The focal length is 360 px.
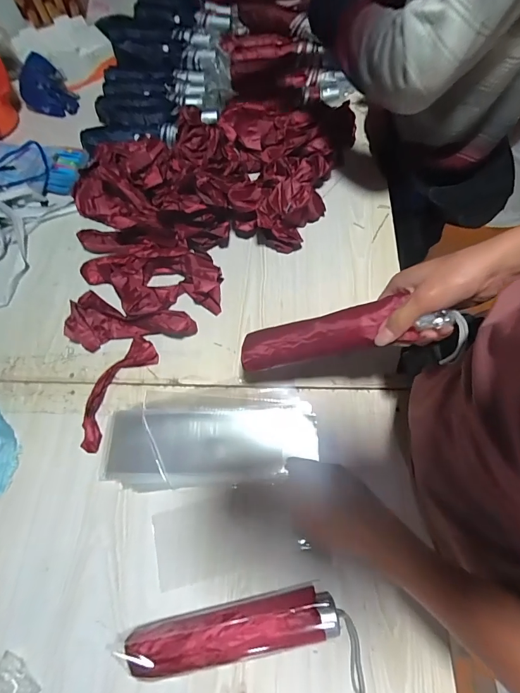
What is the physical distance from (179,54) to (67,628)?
3.409 ft

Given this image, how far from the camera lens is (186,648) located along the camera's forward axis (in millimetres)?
390

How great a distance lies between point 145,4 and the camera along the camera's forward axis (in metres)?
0.858

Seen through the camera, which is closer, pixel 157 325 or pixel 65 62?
pixel 157 325

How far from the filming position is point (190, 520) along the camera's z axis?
19.38 inches

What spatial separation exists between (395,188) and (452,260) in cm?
41.9

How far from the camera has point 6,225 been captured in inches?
26.35

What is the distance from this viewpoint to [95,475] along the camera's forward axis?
20.21 inches

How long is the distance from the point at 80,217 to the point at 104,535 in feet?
1.869

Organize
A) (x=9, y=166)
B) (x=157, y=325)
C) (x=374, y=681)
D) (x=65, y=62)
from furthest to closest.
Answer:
(x=65, y=62) → (x=9, y=166) → (x=157, y=325) → (x=374, y=681)

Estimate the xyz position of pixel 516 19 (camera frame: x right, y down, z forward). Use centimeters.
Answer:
(29.9, -38.1, 42.2)

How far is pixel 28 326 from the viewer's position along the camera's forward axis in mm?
616

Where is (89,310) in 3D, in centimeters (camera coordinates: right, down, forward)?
(-28.0, -5.9, 59.5)

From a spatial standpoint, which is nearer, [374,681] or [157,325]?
[374,681]

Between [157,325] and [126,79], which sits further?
[126,79]

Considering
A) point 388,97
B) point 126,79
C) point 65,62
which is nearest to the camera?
point 388,97

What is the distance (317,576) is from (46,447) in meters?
0.420

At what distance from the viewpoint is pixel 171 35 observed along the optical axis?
2.608 ft

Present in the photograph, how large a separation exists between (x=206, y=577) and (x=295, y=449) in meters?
0.198

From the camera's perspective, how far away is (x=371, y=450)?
506 mm

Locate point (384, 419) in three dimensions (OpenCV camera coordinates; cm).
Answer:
(18.2, 10.6, 52.7)

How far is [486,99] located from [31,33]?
102.6 cm

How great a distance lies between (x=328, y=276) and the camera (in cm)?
63.5
